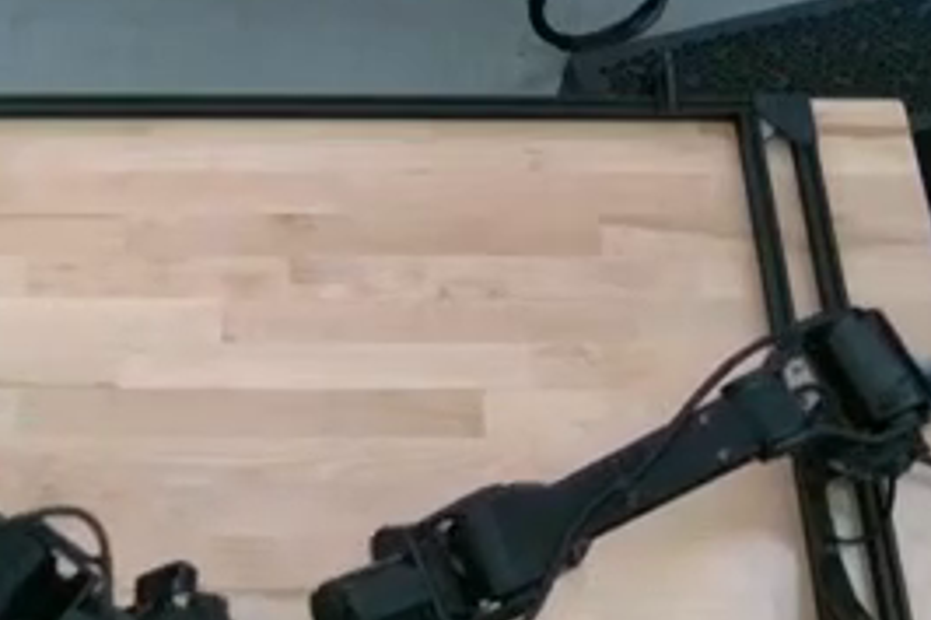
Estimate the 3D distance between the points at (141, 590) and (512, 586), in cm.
34.2
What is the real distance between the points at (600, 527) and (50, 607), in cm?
36.3
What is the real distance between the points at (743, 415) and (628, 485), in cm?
8.0
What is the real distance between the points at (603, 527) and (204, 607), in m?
0.310
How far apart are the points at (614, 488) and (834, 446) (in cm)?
13.1
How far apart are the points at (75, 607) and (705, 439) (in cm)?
42.2
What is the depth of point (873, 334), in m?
0.679
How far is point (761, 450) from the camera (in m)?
0.648
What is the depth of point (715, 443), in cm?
65.9
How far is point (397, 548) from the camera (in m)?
0.885
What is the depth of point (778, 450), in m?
0.643
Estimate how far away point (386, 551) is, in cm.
88.3
